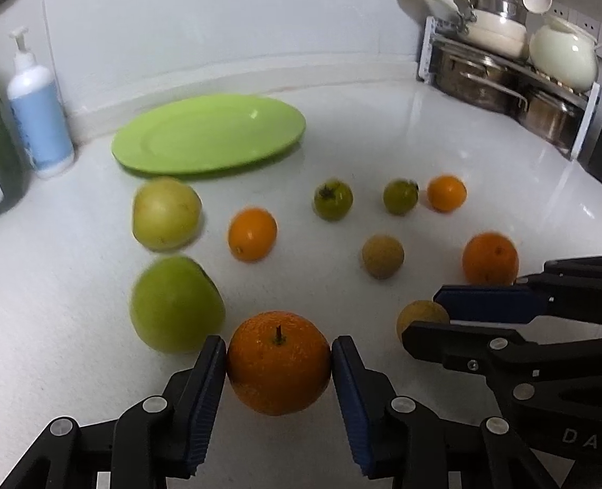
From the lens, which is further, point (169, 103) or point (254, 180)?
point (169, 103)

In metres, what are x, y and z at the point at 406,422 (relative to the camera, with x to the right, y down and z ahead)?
(0.026, 0.042, 0.067)

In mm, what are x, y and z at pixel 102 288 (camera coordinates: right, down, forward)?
(-133, 28, 187)

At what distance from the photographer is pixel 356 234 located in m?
0.239

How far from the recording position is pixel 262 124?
366 mm

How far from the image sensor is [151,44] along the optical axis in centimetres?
35.0

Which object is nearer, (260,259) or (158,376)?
(158,376)

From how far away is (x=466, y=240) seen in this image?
0.244 m

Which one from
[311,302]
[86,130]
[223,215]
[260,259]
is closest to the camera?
[311,302]

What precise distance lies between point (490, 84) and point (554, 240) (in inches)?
16.32

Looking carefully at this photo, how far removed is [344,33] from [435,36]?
0.236 m

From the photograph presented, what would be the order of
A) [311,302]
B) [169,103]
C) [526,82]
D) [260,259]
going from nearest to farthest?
[311,302] → [260,259] → [169,103] → [526,82]

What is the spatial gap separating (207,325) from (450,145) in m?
0.387

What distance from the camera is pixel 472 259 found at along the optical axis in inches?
7.58

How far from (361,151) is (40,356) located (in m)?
0.347

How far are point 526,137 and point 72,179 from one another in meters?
0.734

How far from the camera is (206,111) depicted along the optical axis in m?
0.397

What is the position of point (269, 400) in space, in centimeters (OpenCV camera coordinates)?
(-1.0, 5.3, 10.1)

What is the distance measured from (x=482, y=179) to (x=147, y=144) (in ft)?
1.259

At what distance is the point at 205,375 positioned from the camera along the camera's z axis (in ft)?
0.285

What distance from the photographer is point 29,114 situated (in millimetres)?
233

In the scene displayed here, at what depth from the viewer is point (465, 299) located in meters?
0.146

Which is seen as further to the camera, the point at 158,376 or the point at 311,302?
the point at 311,302
